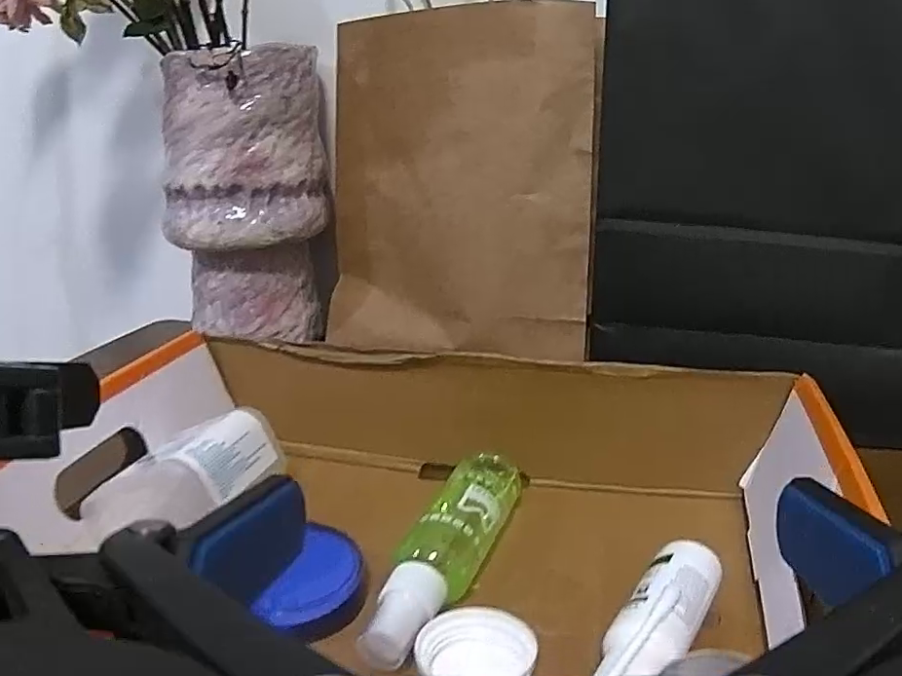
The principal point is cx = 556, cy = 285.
What translation vector, in cm, points from the camera to the green bottle? Axes: x right, y up, z backward.
Answer: (-3.9, -9.2, -27.3)
